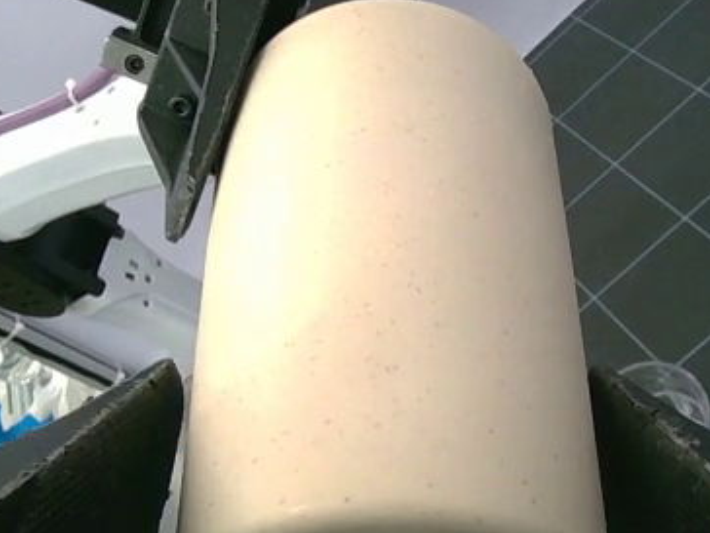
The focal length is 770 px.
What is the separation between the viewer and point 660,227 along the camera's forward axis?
2.245ft

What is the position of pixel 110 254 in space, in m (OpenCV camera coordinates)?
(-0.170, -0.008, 0.542)

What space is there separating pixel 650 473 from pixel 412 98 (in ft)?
0.26

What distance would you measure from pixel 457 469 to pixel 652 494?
0.04 m

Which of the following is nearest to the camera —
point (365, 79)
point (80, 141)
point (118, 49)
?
point (365, 79)

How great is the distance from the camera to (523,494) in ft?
0.30

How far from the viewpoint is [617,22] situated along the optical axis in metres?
0.85

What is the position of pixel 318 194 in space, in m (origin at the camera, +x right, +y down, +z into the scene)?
(-0.006, -0.012, 0.129)

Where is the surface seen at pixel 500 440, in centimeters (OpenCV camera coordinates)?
(1.9, 2.2, 9.6)

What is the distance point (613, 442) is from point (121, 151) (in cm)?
33.0

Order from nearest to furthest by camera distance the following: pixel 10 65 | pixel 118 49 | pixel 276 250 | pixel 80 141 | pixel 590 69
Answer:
pixel 276 250
pixel 118 49
pixel 80 141
pixel 10 65
pixel 590 69

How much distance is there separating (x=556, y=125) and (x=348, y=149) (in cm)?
73.7

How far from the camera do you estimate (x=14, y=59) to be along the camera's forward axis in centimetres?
74.1

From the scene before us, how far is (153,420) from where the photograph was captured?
0.433 ft

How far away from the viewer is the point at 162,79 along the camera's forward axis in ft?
0.72

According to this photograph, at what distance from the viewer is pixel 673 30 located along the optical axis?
0.79m

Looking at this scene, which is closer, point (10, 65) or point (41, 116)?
point (41, 116)

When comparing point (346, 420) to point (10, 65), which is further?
point (10, 65)

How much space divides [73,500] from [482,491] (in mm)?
53

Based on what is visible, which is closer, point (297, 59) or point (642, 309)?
point (297, 59)

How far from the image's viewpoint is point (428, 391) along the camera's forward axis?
99mm

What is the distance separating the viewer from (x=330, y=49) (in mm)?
156
